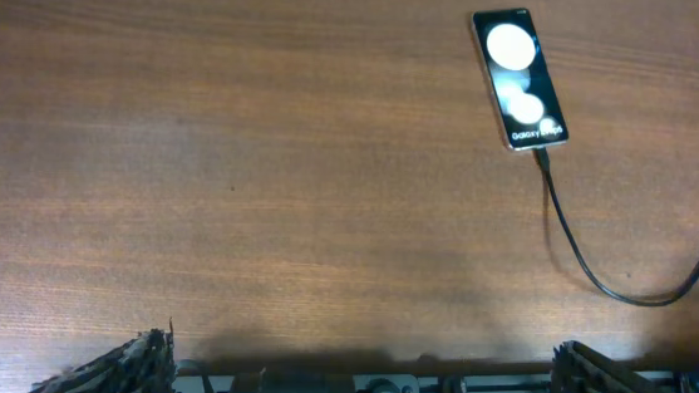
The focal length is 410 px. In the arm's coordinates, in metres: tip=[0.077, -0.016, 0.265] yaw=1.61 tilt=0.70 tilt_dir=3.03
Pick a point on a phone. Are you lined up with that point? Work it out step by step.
Phone: pixel (518, 79)
Going straight down, the gripper lands at: (327, 324)
Gap right in the picture ≈ 0.196 m
Gap up in the picture ≈ 0.260 m
Picture right, in the arm's axes = (cos(yaw), sin(yaw)) = (cos(1.61), sin(1.61)) = (-0.039, 0.999)
Picture up, in the arm's axes = (-sin(yaw), cos(yaw)) = (-0.999, -0.039)
Move = gap right × picture right + gap up × picture up = 0.196 × (-0.039, 0.999) + 0.260 × (-0.999, -0.039) = (-0.267, 0.186) m
Target = tip + move = (0.077, -0.016) + (-0.267, 0.186) = (-0.190, 0.170) m
Distance to move = √((-0.267)² + 0.186²) = 0.325 m
Lined up (within 0.02 m)? 0.325 ≥ 0.02, so no
